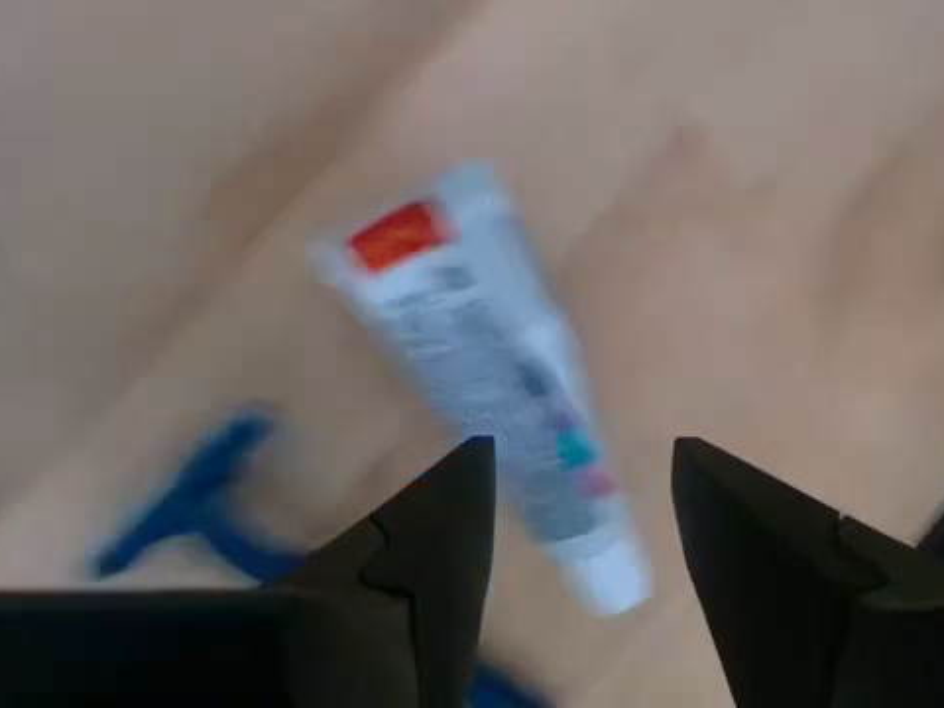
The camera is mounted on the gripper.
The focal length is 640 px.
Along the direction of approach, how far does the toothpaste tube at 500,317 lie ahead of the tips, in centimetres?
Roughly 2.3 cm.
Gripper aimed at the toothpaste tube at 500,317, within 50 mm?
Yep.
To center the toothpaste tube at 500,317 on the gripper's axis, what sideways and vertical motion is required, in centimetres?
1.6 cm left / 2.1 cm up.
